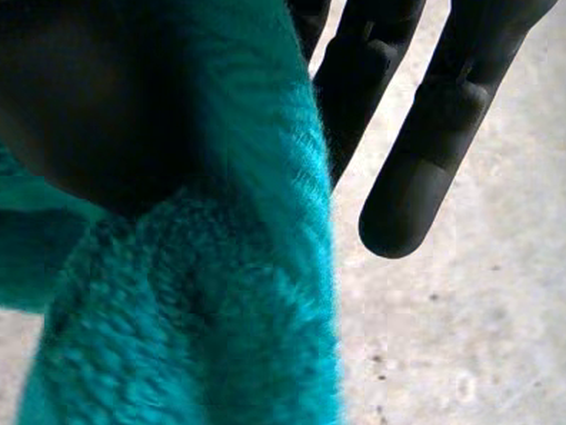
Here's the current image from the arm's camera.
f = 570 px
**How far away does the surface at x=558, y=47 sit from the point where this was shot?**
98.7 centimeters

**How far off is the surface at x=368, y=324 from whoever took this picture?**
70.7 centimeters

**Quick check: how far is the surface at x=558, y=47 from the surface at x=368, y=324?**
60.3 centimeters

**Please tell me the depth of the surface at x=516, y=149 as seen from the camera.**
89.4 centimeters

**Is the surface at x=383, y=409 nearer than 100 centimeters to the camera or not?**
yes

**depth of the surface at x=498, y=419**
76.6 centimeters

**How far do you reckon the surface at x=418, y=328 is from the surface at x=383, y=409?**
11.6 centimeters

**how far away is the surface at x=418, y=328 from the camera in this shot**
74.0 centimeters

